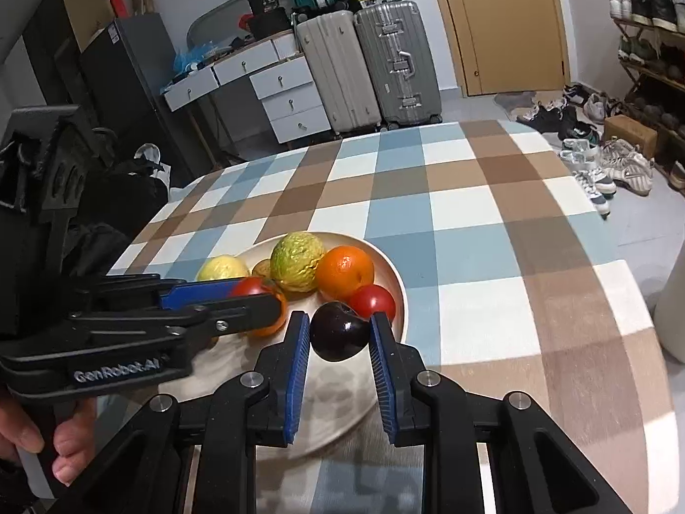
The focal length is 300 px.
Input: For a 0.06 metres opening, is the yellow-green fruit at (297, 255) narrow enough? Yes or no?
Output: Yes
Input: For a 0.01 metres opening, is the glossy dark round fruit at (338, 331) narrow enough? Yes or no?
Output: No
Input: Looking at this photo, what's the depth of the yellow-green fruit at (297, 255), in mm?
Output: Around 223 millimetres
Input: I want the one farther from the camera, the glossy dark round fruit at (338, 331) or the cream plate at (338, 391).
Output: The cream plate
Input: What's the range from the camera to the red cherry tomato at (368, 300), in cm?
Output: Around 18.8 centimetres
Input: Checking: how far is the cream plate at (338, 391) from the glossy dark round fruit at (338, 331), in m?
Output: Around 0.081 metres
